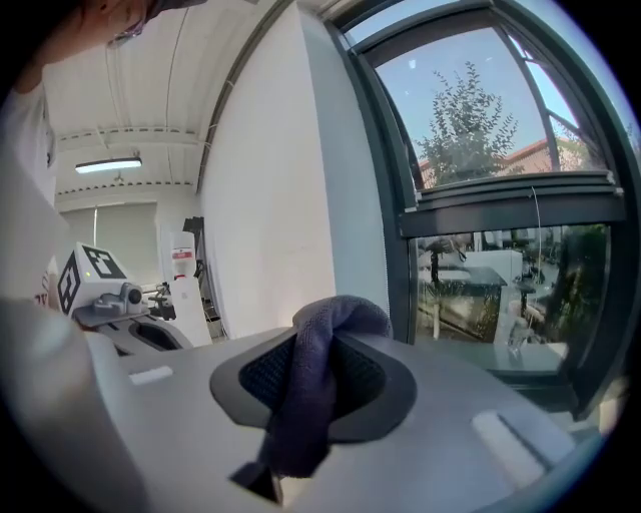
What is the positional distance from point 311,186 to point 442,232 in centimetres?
36.1

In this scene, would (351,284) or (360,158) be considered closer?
(351,284)

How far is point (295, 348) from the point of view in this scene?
85 mm

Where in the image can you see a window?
(501,200)

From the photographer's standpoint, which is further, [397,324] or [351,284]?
[397,324]

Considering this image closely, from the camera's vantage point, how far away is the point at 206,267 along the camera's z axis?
7.600 ft

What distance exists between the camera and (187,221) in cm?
216.7

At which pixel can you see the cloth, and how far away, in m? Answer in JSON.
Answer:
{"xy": [321, 351], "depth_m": 0.084}

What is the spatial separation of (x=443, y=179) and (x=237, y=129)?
1.007m

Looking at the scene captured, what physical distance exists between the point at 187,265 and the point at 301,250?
5.242ft

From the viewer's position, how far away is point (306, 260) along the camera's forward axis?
0.302 metres

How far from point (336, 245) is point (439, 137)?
19.75 inches

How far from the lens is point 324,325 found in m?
0.089

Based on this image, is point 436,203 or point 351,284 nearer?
point 351,284

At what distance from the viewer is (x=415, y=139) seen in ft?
1.250

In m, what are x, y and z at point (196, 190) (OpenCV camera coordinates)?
(-3.040, -1.567, 3.042)

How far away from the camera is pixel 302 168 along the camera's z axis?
28.4 cm

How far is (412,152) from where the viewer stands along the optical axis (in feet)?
1.262

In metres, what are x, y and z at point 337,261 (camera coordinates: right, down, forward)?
(0.033, 0.013, 0.257)
